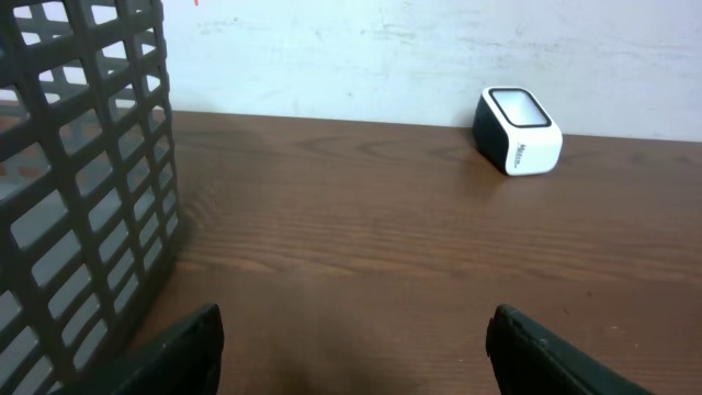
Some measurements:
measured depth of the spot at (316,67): 565 mm
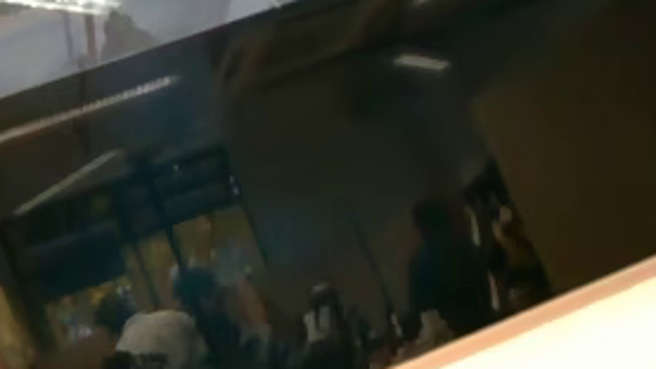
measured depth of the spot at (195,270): 825 mm
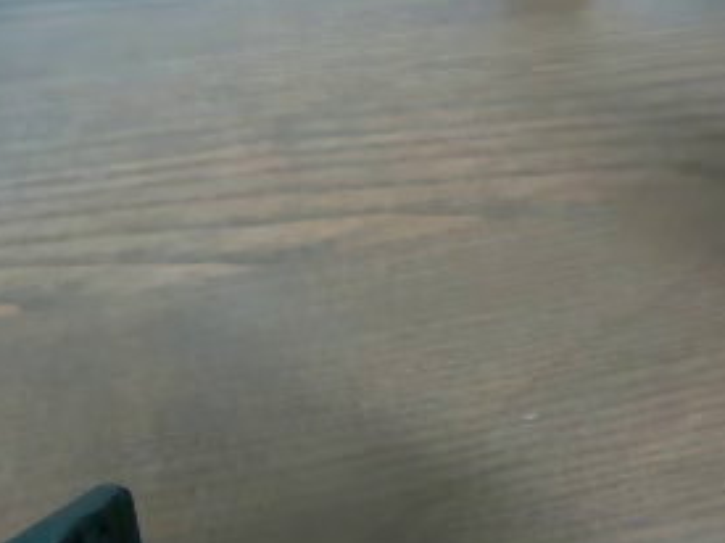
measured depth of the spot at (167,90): 382 mm
